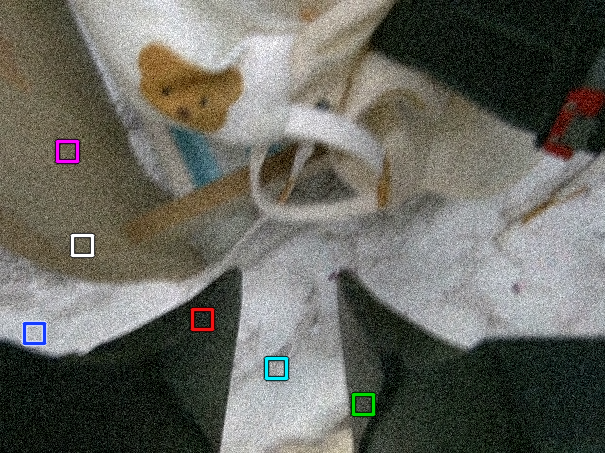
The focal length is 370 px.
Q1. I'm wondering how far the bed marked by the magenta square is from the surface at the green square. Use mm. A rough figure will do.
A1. Around 160 mm.

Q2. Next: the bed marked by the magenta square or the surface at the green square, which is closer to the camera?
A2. The surface at the green square.

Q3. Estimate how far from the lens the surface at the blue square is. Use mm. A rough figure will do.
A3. Around 297 mm.

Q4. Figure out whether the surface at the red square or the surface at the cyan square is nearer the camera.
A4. The surface at the red square.

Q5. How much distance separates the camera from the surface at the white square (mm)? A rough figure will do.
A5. Around 140 mm.

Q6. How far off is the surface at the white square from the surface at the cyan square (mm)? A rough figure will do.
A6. Around 199 mm.

